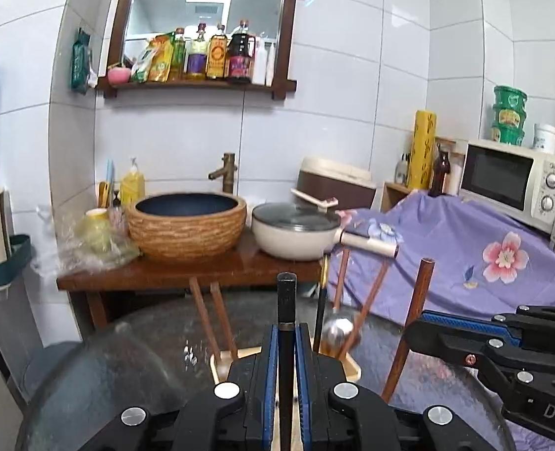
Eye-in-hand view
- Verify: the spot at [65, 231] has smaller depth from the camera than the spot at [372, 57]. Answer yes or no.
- Yes
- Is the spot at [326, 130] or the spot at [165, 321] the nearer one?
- The spot at [165, 321]
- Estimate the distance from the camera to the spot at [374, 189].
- 114 centimeters
